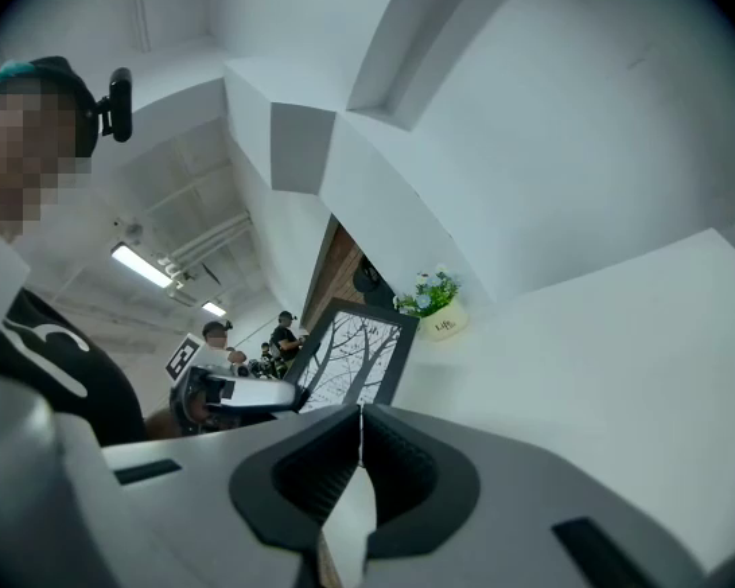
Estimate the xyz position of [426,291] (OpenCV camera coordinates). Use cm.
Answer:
(14.7, -0.8, 49.8)

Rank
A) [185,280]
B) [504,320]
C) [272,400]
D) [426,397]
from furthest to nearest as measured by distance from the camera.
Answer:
[185,280] → [504,320] → [426,397] → [272,400]

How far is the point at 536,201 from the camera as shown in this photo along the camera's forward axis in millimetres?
413

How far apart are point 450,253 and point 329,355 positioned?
45.2cm

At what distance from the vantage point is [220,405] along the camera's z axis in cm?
16.2

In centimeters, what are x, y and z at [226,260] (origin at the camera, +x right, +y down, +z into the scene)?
(-244.2, -61.6, 312.0)

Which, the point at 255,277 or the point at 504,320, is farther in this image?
the point at 255,277

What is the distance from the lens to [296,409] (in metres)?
0.171

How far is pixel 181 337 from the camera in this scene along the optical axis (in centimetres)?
386.5

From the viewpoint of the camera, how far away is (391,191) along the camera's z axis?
1.820 ft

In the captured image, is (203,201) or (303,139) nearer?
(303,139)

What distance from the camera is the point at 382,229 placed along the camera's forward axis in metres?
0.676

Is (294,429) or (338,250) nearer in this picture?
(294,429)

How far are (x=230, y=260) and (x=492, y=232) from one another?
12.827 feet

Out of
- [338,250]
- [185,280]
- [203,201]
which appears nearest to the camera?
[338,250]

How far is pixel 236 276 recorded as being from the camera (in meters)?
3.751

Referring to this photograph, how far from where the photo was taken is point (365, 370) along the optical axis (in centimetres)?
18.6

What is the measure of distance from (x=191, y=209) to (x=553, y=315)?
10.145 feet

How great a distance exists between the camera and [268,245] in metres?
2.410

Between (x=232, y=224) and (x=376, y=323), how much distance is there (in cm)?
283.8

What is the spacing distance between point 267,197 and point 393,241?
1.417m

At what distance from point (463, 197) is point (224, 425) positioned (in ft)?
2.302

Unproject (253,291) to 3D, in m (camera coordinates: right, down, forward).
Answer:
(-2.767, -0.092, 4.573)
